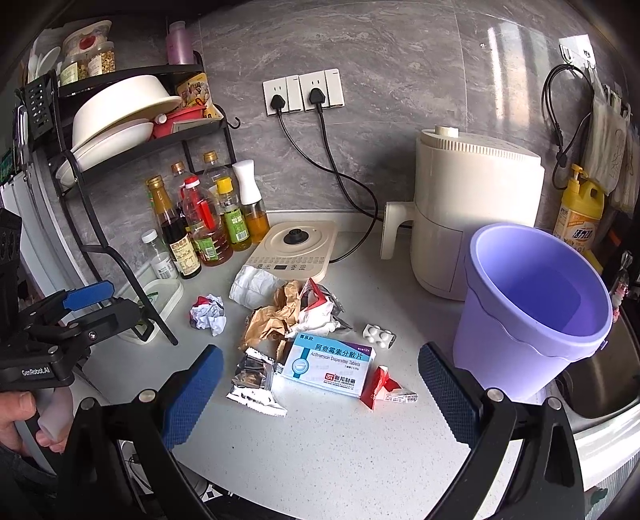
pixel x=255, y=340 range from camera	31.3 centimeters
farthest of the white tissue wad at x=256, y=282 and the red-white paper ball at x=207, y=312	the white tissue wad
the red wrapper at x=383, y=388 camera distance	27.3 centimeters
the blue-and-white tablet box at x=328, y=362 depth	28.9 centimeters
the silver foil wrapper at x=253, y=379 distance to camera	25.7 centimeters
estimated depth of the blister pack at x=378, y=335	31.6 centimeters
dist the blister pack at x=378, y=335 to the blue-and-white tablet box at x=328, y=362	7.8 centimeters
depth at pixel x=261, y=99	44.1 centimeters
